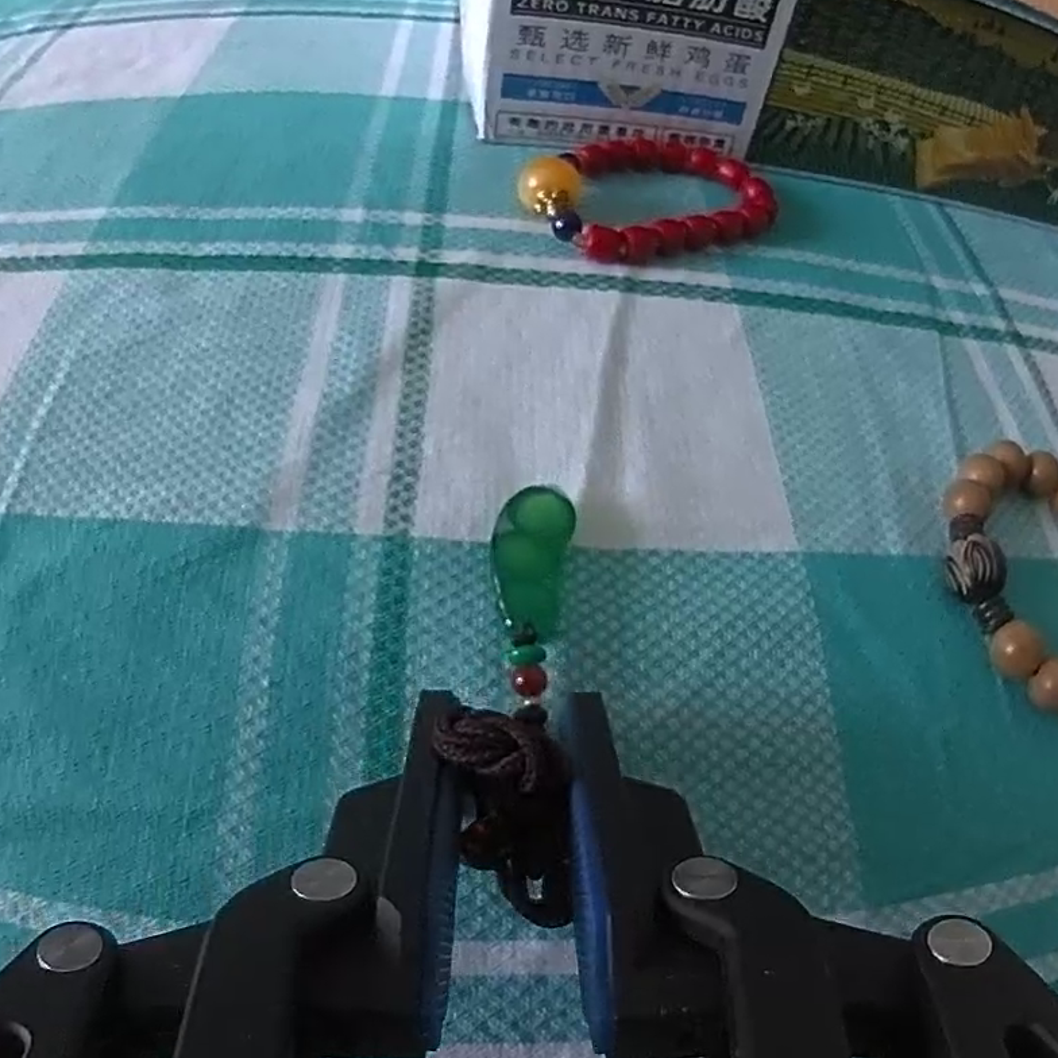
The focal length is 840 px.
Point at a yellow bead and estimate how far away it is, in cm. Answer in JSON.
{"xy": [552, 182], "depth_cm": 20.5}
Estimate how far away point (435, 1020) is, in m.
0.067
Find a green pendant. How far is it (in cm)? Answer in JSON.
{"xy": [529, 541], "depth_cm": 14.3}
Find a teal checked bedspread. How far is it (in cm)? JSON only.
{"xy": [20, 505], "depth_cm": 14.3}
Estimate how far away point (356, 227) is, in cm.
20.4
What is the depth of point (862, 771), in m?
0.131
